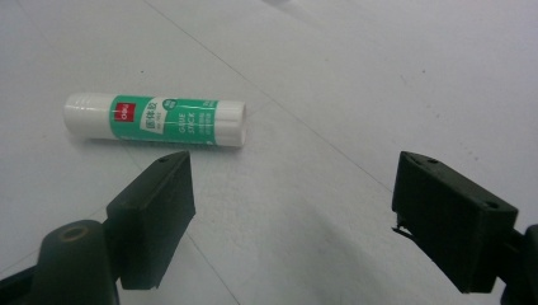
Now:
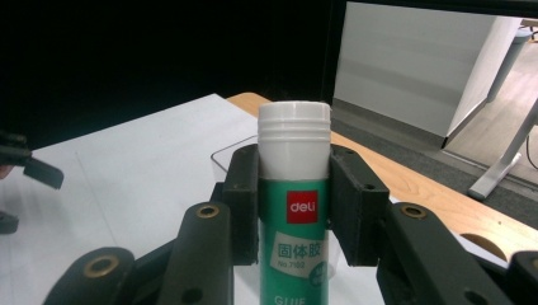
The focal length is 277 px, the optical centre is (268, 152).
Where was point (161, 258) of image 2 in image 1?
on the gripper
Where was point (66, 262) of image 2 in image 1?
out of view
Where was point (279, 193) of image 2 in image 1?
moved
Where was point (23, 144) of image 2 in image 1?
out of view
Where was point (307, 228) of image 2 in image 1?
moved
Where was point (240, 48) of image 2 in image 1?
out of view
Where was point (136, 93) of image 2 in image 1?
out of view
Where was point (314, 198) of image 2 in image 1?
moved
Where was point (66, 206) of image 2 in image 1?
out of view
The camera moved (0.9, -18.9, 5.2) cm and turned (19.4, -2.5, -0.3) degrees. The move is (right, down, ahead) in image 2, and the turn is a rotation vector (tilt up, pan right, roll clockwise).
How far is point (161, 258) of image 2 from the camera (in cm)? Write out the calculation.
Match in image 1: it moves with the camera, so can't triangulate
Estimated depth ≈ 6.6 cm
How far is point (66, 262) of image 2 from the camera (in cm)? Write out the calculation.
Match in image 1: out of view, so can't triangulate
Estimated depth ≈ 28.8 cm
